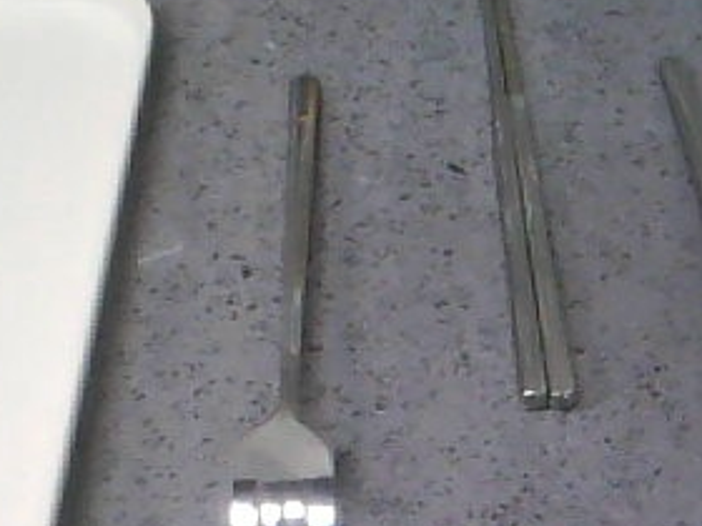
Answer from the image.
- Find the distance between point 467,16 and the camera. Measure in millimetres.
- 414 millimetres
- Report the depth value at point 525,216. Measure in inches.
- 13.9 inches
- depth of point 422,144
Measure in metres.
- 0.374 metres
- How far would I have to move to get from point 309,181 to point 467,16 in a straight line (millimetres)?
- 96 millimetres
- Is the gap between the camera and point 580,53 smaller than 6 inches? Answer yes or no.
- no
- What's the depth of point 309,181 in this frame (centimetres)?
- 35.7 centimetres
